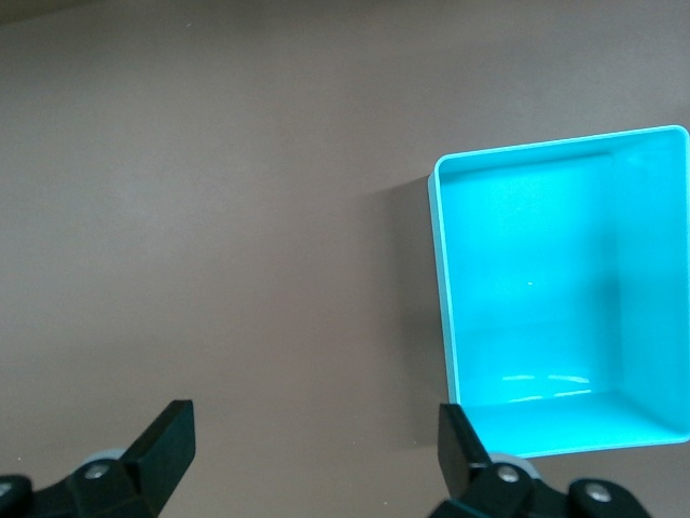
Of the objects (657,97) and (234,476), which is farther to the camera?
(234,476)

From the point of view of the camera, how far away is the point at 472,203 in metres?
0.504

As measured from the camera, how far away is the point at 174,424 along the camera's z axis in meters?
0.132

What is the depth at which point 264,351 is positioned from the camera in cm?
52.9

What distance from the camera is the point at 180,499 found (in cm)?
55.5

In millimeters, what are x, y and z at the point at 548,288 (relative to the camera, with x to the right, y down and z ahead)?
(247, 35, 513)

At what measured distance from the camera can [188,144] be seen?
50.3 cm

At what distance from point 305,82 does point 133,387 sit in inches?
17.45

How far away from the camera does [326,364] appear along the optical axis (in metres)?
0.529

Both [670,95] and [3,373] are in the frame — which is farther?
[3,373]

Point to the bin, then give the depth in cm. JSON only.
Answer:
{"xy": [444, 281], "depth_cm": 43.3}

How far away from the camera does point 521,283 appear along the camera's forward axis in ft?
1.682

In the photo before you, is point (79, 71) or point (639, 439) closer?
point (639, 439)

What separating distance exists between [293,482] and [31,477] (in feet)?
1.157

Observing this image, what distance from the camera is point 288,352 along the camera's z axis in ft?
1.735

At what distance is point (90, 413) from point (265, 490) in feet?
0.830

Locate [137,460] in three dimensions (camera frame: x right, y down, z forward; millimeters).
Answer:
(-57, 54, 113)

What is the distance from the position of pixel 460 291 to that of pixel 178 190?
0.369 m
